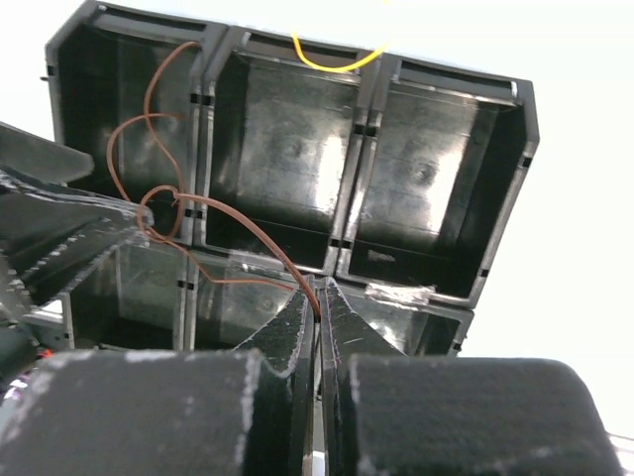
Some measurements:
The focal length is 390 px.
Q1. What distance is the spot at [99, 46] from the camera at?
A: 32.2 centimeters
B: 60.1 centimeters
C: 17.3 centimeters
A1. A: 32.2 centimeters

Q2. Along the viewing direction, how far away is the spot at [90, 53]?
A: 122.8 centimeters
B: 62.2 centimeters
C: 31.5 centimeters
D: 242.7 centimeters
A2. C: 31.5 centimeters

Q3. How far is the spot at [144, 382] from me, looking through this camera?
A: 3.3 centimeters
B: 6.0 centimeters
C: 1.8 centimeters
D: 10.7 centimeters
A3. A: 3.3 centimeters

